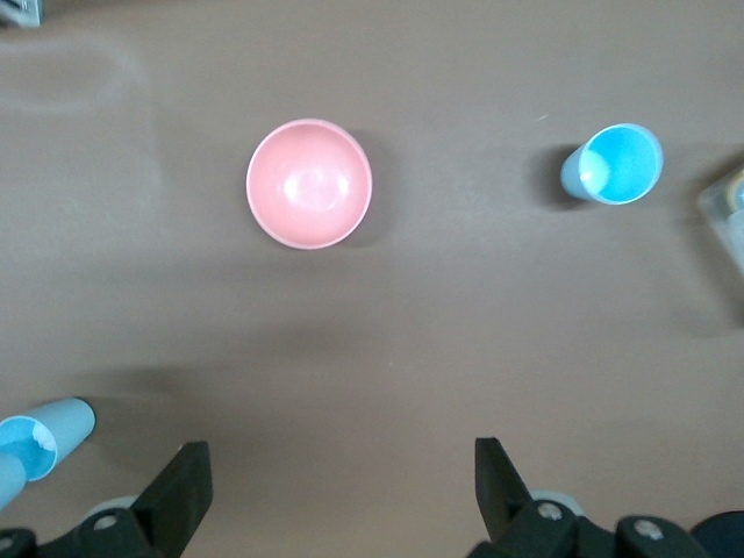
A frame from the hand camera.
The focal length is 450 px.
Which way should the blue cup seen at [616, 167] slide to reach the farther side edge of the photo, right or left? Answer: left
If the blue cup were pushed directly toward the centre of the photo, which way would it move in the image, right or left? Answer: left
